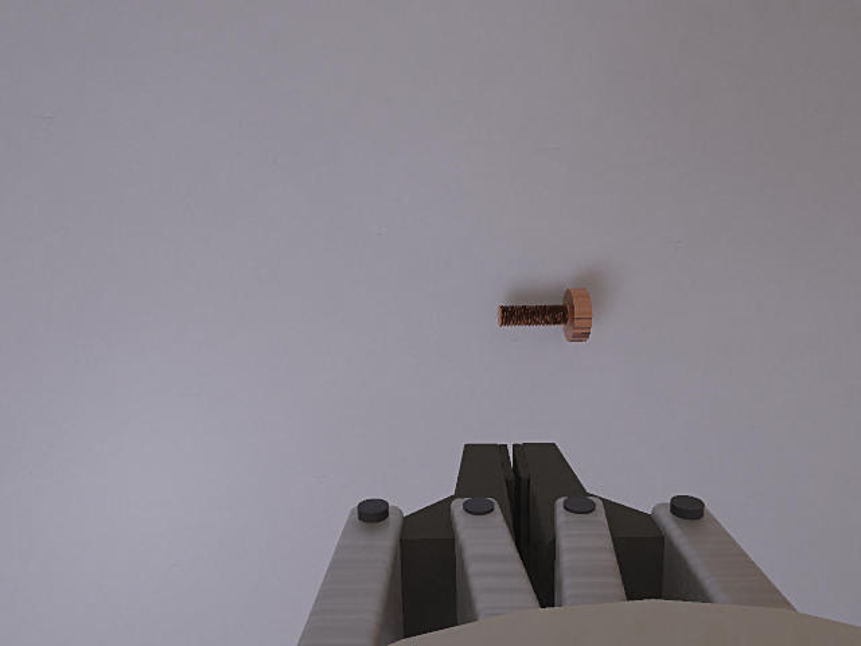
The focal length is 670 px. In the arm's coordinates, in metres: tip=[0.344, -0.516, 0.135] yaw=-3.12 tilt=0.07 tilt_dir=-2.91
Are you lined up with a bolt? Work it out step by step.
Bolt: at (563, 314)
Spot straight below the gripper: (459, 352)
Gap right in the picture ≈ 0.036 m
Gap up in the picture ≈ 0.016 m
Picture right, in the arm's axes = (cos(yaw), sin(yaw)) = (cos(-3.12), sin(-3.12)) = (-1.000, -0.022)
Picture up, in the arm's axes = (-sin(yaw), cos(yaw)) = (0.022, -1.000)
Move = gap right × picture right + gap up × picture up = 0.036 × (-1.000, -0.022) + 0.016 × (0.022, -1.000) = (-0.036, -0.017) m
New position = tip + move = (0.344, -0.516) + (-0.036, -0.017) = (0.308, -0.533) m
Length of the move = √((-0.036)² + (-0.017)²) = 0.040 m
Lined up (within 0.02 m)? 0.040 ≥ 0.02, so no
